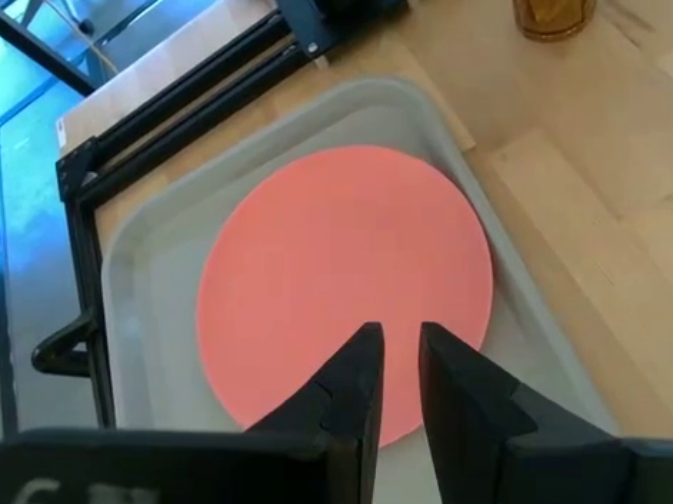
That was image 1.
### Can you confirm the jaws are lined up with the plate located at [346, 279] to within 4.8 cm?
nope

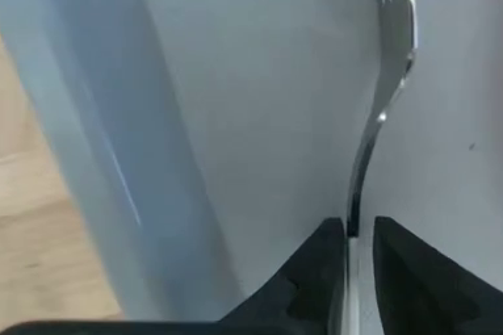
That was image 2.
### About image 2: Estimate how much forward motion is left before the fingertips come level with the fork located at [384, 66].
0.8 cm

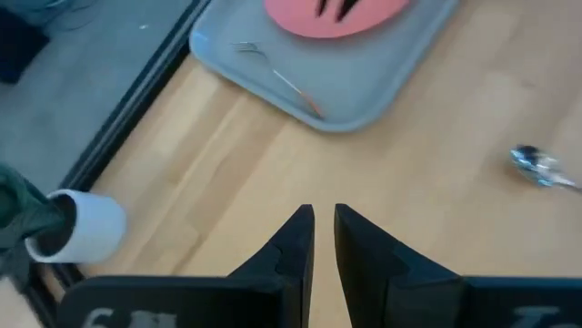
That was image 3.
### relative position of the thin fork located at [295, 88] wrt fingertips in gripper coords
0.9 cm to the left, then 1.6 cm up, then 34.1 cm forward

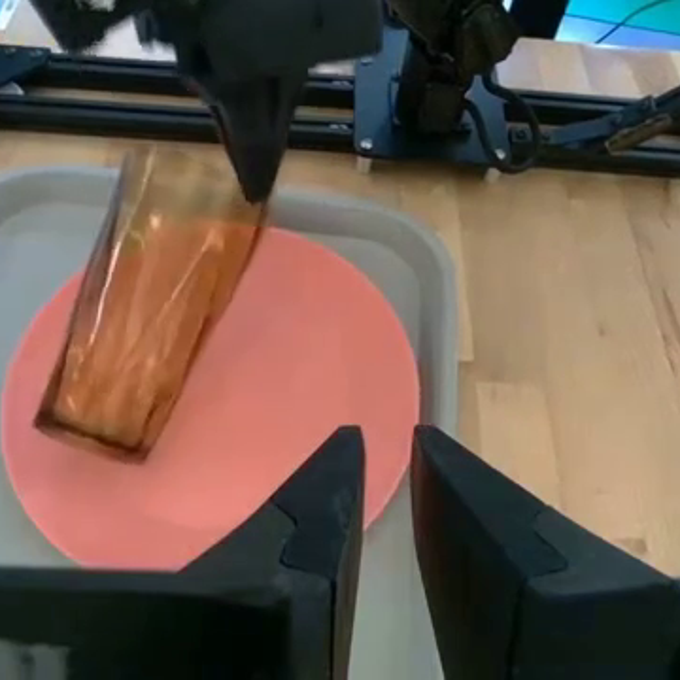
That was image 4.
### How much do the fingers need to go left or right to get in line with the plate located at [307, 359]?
2.5 cm to the left

